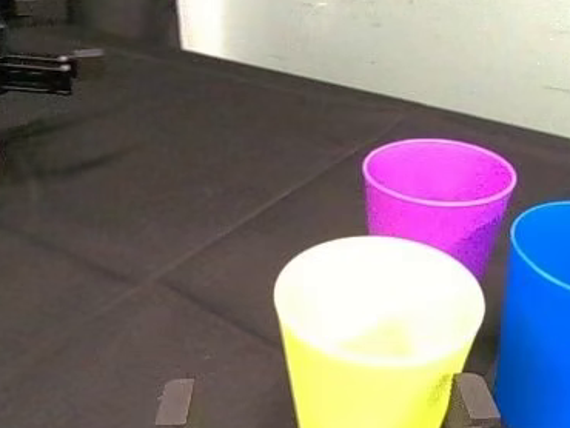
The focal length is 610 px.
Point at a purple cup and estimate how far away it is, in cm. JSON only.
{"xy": [466, 203], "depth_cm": 23.2}
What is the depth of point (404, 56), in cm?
83.6
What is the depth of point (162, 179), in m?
0.438
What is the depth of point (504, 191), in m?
0.238
